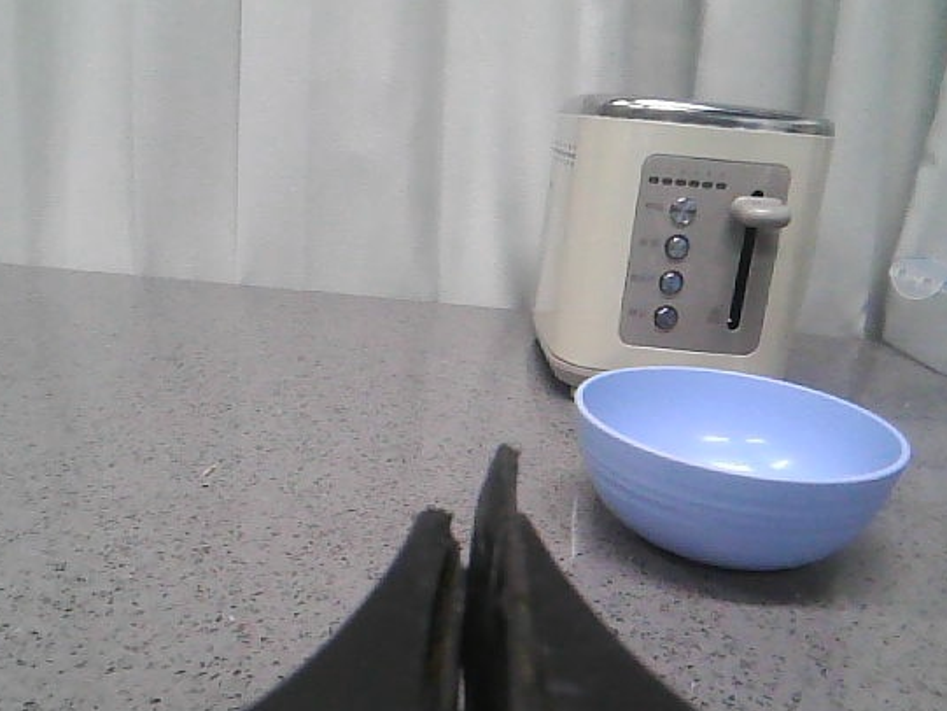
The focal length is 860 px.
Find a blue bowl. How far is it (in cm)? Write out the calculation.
Location: (692, 468)
Endpoints: (579, 442), (886, 498)
Size in the image = √((886 - 579)² + (498 - 442)²) = 312 px
Actual size ≈ 11.5 cm
Depth = focal length × actual size / size in the image = 860 × 11.5 / 312 = 31.7 cm
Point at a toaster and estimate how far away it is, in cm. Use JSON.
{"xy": [683, 205], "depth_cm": 48.1}
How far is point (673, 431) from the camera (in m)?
0.416
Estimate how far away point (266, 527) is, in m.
0.351
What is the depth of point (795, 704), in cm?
27.1
